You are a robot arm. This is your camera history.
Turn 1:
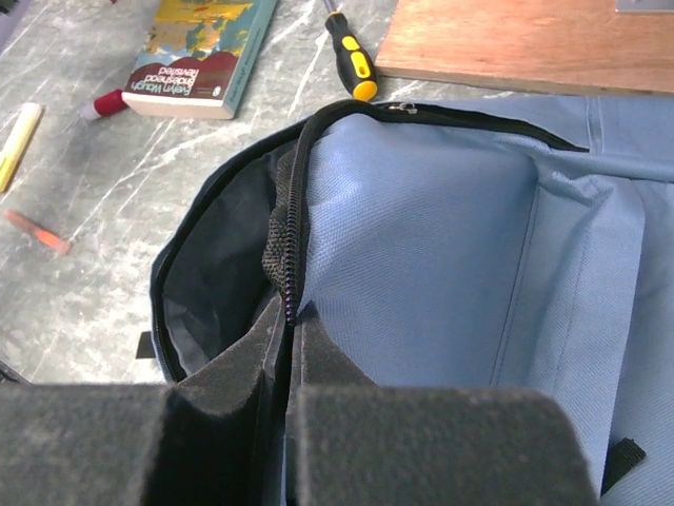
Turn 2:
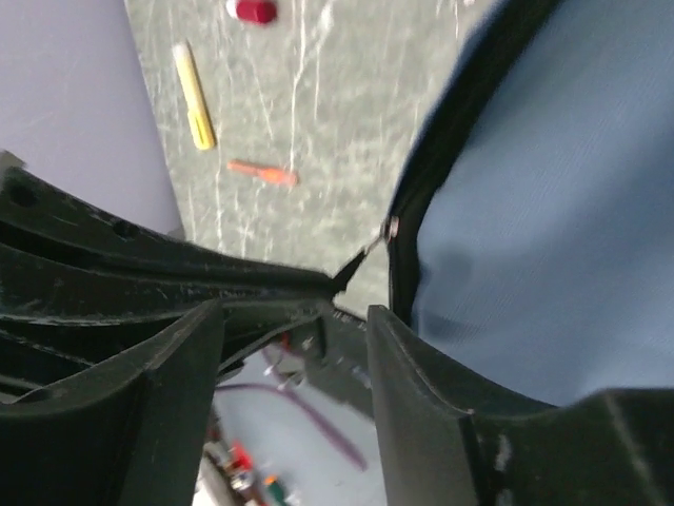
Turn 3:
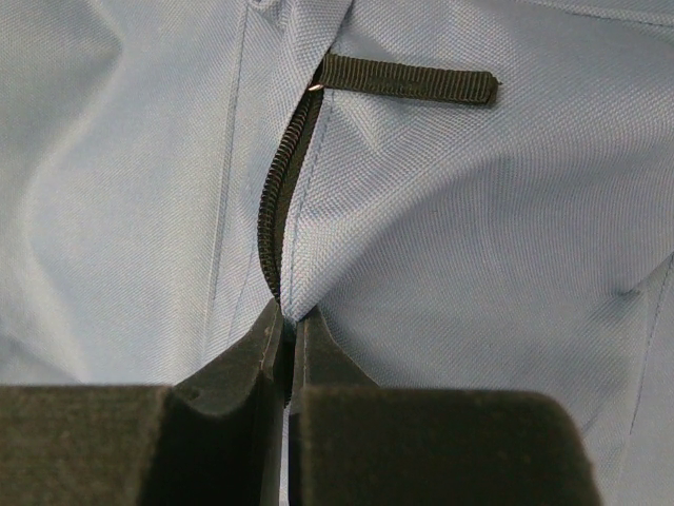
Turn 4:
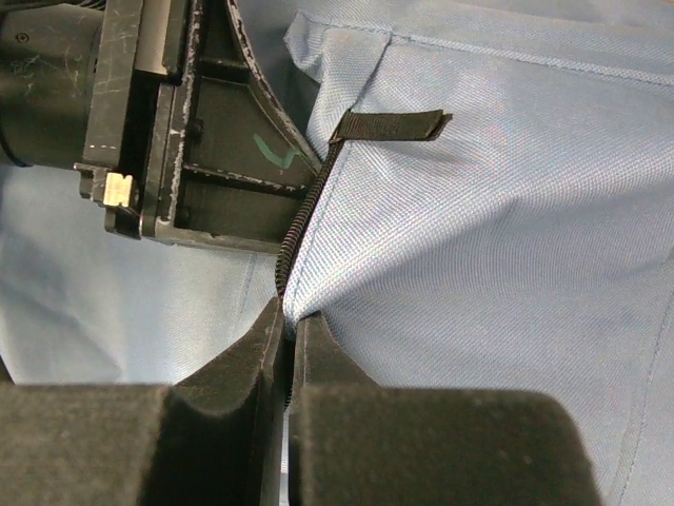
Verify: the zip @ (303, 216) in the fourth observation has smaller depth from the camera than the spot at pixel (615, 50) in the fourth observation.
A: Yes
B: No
A
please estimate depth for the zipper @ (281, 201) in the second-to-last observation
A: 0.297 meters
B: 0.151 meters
B
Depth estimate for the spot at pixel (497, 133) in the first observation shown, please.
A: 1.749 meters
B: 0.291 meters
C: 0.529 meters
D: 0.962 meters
B
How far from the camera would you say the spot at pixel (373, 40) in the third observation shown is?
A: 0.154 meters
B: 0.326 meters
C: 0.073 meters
A
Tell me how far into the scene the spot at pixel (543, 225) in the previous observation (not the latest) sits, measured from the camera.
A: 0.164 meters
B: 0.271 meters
A
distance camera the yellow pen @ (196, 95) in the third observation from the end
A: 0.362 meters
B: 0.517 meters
B
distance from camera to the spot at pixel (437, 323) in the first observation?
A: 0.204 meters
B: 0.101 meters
A
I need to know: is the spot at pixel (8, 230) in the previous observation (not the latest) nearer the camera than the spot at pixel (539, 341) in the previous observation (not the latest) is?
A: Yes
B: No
B
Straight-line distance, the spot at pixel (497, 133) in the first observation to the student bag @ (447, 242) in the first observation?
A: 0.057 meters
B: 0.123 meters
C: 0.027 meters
B
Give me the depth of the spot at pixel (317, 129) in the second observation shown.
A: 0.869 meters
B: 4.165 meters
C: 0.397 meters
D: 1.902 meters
C
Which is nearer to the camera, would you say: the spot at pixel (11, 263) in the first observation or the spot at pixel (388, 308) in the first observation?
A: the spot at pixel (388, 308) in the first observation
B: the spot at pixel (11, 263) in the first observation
A
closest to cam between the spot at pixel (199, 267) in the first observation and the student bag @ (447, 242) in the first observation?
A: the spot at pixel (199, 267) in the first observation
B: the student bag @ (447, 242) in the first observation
B
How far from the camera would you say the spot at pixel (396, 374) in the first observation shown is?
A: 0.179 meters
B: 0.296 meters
A
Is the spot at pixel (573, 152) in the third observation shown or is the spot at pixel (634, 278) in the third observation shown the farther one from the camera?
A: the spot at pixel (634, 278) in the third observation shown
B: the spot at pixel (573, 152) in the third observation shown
A
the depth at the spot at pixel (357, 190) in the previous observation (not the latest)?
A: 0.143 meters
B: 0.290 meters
A
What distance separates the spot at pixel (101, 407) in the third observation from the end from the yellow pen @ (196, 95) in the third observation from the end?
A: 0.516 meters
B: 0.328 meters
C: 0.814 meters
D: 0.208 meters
A
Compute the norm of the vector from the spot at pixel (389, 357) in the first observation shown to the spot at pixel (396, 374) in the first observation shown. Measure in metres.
0.009 meters
